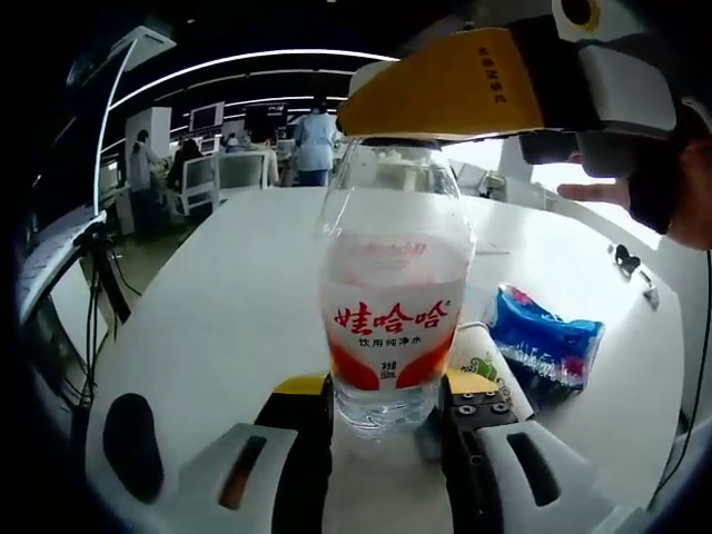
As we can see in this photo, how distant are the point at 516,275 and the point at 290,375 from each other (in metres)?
0.420

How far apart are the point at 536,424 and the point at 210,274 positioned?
402mm

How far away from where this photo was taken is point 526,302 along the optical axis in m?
0.235

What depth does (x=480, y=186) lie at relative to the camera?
2.372 meters

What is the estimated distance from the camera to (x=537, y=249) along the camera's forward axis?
21.69 inches

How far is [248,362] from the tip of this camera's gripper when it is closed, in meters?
0.142

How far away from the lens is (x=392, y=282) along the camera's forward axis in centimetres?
6.6

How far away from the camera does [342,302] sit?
0.229 feet

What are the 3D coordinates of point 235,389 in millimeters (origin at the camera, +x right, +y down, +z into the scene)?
(-125, 102, 160)

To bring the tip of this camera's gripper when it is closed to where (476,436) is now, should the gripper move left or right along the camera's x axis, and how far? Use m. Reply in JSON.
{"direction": "right", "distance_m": 0.034}

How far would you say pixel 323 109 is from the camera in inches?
79.60

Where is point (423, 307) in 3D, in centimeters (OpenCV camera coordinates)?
(1.4, 1.0, 7.0)

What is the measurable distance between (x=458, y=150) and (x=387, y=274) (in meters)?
4.336

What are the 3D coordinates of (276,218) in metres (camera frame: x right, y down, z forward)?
(-0.246, -0.134, 0.524)

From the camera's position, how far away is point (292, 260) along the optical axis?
1.177 ft

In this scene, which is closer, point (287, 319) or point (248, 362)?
point (248, 362)

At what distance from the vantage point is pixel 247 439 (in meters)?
0.052

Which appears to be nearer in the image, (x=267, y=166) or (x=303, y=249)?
(x=303, y=249)

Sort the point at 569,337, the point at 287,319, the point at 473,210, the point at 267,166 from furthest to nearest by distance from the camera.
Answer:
the point at 267,166 → the point at 473,210 → the point at 287,319 → the point at 569,337

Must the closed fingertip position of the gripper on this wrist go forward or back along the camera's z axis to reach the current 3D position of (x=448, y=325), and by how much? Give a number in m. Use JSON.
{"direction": "back", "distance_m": 0.047}

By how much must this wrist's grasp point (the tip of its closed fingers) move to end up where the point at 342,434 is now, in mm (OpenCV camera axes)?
(-24, 71, 23)

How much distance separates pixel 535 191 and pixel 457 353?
1.781m

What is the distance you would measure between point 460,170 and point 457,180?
11.4 centimetres

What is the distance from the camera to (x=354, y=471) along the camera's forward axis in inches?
4.78

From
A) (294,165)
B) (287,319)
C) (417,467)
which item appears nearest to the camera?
(417,467)

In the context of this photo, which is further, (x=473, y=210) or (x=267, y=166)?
(x=267, y=166)

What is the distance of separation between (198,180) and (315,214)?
82.76 inches
